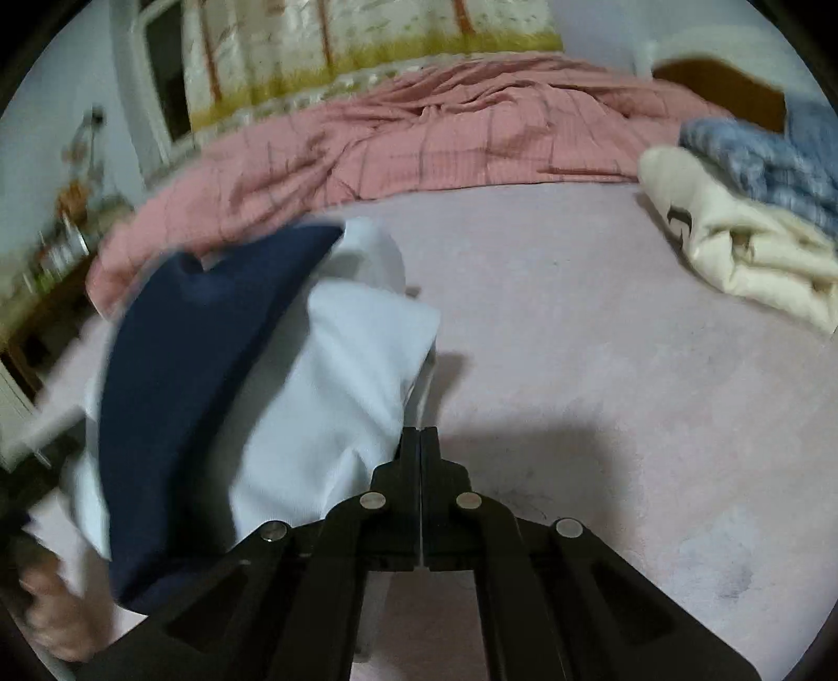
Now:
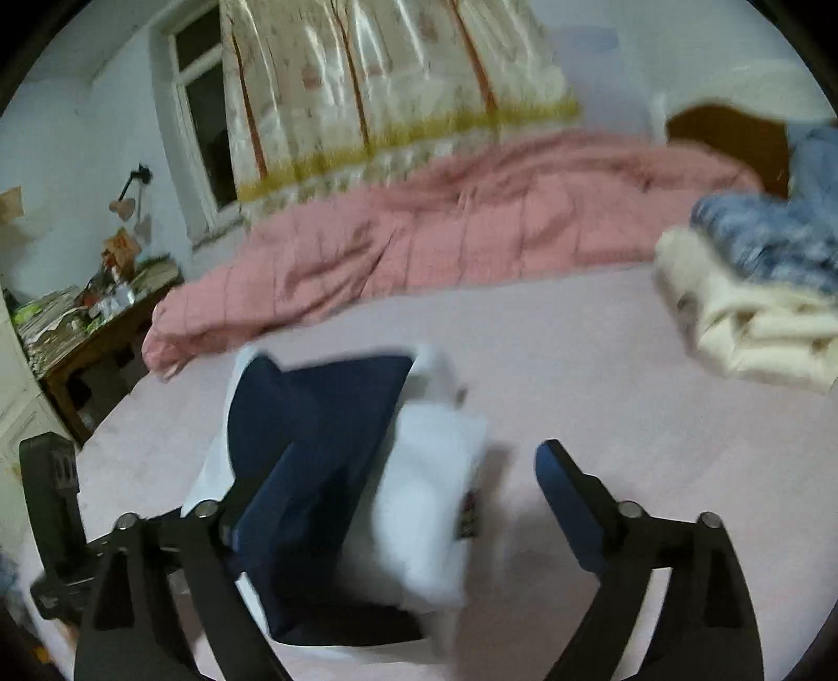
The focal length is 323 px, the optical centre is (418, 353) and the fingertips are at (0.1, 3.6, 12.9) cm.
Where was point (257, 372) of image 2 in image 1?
[170, 268]
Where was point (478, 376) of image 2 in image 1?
[437, 279]
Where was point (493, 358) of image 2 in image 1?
[453, 259]
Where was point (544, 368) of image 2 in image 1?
[513, 270]
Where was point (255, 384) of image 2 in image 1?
[163, 280]
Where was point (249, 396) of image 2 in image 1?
[151, 291]
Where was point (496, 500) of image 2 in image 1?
[454, 414]
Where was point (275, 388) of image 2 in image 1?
[183, 278]
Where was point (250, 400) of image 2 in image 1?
[152, 296]
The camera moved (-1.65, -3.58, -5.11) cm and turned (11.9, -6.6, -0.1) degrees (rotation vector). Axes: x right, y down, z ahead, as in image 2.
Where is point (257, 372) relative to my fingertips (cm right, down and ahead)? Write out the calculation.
In image 1: (170, 268)
Lens distortion: too large to triangulate
Depth ≈ 23.3 cm
Right of the camera ≈ -12.7 cm
Down from the camera ≈ 1.5 cm
From the fingertips = (right, down, depth) - fingertips = (-12.7, 1.5, 23.3) - (0.1, 3.6, 12.9) = (-12.8, -2.1, 10.4) cm
Between the fingers? no
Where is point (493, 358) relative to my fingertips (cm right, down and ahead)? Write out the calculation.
In image 1: (453, 259)
Lens distortion: too large to triangulate
Depth ≈ 37.0 cm
Right of the camera = (x - centre x) * depth / focal length = (493 - 418) * 37.0 / 323 = 8.6 cm
Down from the camera = (y - centre y) * depth / focal length = (358 - 353) * 37.0 / 323 = 0.6 cm
From the fingertips = (right, down, depth) - fingertips = (8.6, 0.6, 37.0) - (0.1, 3.6, 12.9) = (8.5, -3.0, 24.1) cm
Between the fingers? no
